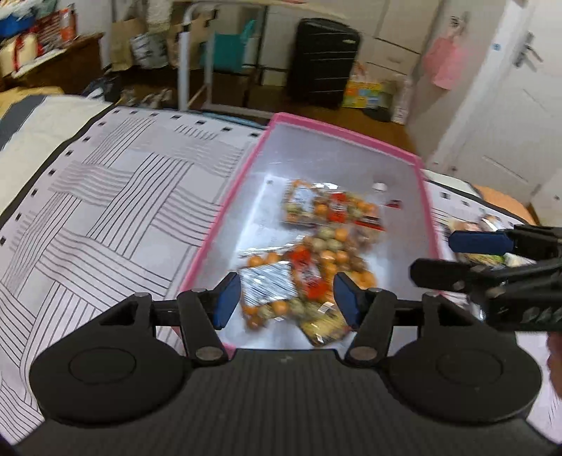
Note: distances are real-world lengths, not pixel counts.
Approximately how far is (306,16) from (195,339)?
1.69 meters

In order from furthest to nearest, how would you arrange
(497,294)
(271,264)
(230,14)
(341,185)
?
(230,14), (341,185), (271,264), (497,294)

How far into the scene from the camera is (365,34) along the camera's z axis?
1.30m

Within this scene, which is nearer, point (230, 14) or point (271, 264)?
point (271, 264)

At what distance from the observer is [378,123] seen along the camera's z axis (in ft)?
5.10

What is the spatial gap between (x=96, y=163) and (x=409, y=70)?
186.8 centimetres

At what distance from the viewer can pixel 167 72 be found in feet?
4.31

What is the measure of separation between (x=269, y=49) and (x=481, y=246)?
5.357 feet

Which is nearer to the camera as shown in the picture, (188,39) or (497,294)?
(497,294)

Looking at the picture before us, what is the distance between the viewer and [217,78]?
49.83 inches

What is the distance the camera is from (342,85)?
1.40 metres

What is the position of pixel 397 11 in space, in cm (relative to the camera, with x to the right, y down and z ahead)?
(70.2, -128.2, 113.5)

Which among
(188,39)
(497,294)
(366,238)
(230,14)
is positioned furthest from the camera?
(230,14)

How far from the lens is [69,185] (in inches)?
12.50

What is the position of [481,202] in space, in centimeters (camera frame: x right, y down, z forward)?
(45.0, -3.5, 47.7)

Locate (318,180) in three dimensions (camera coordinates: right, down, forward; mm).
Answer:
(51, -57, 391)

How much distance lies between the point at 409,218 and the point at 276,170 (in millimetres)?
204

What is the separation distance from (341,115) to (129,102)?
1249 millimetres

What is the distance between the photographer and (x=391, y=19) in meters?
1.19

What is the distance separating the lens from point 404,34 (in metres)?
1.26

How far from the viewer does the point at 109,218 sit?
296mm

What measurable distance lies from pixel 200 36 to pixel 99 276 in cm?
129.7

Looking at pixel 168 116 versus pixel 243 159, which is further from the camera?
pixel 168 116
